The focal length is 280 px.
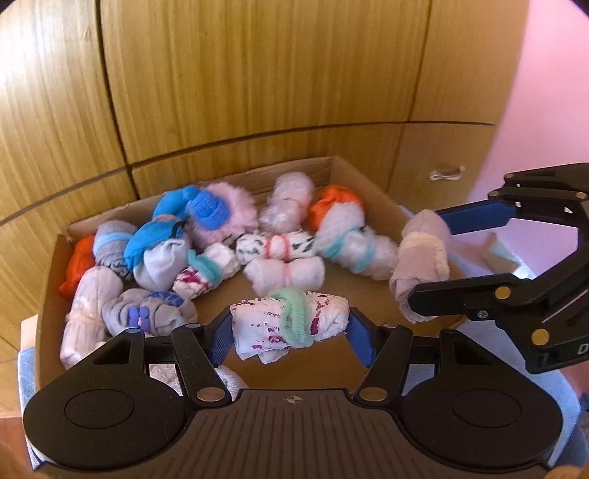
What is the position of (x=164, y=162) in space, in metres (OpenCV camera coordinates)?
(-0.119, -0.082, 0.227)

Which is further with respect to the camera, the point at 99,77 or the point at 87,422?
the point at 99,77

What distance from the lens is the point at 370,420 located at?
0.050 metres

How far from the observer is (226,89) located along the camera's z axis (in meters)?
0.204

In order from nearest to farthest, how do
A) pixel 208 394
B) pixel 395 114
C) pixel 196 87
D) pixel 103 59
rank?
pixel 208 394 < pixel 103 59 < pixel 196 87 < pixel 395 114

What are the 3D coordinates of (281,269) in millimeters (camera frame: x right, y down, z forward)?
(-8, 14, 206)

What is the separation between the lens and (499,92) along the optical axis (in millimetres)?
347

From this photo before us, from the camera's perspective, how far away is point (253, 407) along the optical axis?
0.183ft

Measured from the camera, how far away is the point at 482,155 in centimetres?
47.0

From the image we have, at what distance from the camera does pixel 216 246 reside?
0.221 meters

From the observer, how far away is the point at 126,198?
232 millimetres

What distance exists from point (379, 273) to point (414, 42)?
0.889 ft

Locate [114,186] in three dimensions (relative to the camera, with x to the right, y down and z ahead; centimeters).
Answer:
(-16.9, -6.1, 21.7)

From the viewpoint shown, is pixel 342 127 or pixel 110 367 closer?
pixel 110 367

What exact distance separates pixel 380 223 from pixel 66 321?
0.296 metres

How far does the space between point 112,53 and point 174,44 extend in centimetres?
5.1

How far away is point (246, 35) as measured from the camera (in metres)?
0.174

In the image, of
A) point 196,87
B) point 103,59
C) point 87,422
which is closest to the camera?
point 87,422

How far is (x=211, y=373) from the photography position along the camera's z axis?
0.229 feet

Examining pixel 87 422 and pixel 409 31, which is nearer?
pixel 87 422

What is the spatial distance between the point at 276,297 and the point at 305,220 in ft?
0.442

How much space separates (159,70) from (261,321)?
20.3cm

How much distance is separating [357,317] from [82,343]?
179 mm
